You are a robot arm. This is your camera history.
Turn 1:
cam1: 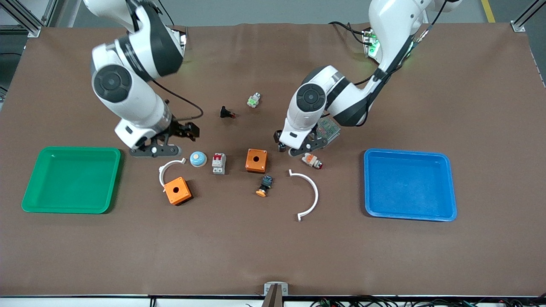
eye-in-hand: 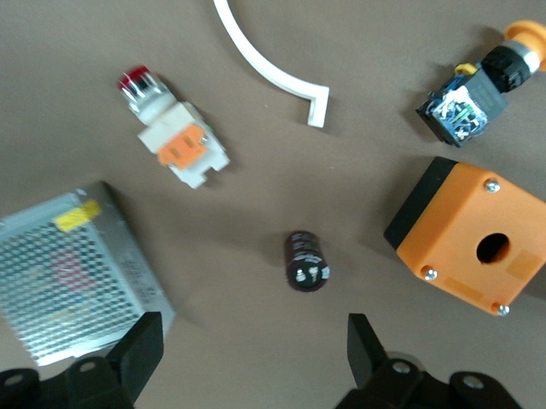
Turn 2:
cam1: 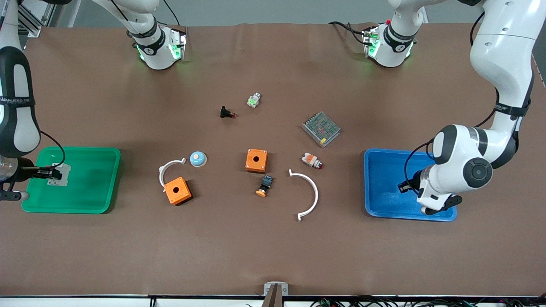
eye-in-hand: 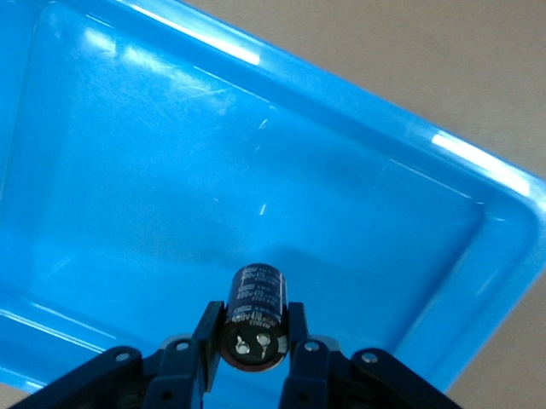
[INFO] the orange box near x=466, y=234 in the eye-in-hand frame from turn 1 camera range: 0.20 m
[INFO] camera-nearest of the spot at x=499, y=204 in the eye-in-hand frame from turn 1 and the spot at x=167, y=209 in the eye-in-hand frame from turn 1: the spot at x=499, y=204 in the eye-in-hand frame from turn 1
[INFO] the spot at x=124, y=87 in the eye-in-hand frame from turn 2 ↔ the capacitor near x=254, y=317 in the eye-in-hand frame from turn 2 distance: 0.15 m
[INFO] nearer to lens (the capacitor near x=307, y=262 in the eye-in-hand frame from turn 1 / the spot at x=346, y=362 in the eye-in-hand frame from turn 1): the capacitor near x=307, y=262 in the eye-in-hand frame from turn 1
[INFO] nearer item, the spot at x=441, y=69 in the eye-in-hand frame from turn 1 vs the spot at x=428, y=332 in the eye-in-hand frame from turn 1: the spot at x=441, y=69 in the eye-in-hand frame from turn 1
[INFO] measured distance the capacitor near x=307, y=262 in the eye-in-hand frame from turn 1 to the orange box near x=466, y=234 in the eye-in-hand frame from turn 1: 0.10 m
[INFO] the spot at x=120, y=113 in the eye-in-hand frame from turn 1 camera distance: 0.24 m
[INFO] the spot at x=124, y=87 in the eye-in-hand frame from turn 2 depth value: 0.19 m
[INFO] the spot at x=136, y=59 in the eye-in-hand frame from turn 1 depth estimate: 0.23 m
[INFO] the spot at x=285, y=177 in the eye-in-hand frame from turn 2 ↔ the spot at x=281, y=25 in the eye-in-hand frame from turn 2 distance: 0.08 m
